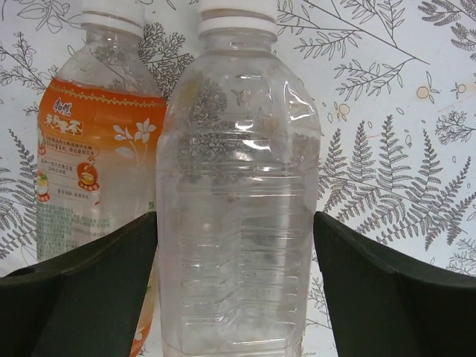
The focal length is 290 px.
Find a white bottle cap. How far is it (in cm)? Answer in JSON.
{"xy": [124, 15], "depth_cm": 14.2}
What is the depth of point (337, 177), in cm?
21.3
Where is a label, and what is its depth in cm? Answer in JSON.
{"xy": [98, 134], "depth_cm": 13.9}
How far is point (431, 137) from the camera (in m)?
0.209
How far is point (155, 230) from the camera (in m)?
0.142
